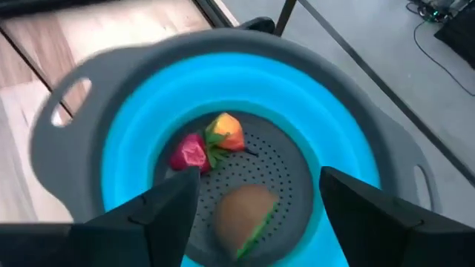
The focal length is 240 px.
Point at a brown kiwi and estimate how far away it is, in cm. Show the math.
Position in the image: (243, 211)
Opposite edges: (219, 241), (264, 187)
Apparent size = sqrt((264 - 219)^2 + (241 - 187)^2) = 70 px
Actual size: about 5.1 cm
Depth = focal length * actual size / apparent size = 240 * 5.1 / 70 = 17.5 cm
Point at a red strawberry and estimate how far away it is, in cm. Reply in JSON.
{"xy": [188, 154], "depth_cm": 19.1}
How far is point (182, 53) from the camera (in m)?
0.18
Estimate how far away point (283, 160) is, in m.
0.23
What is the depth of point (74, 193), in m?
0.12
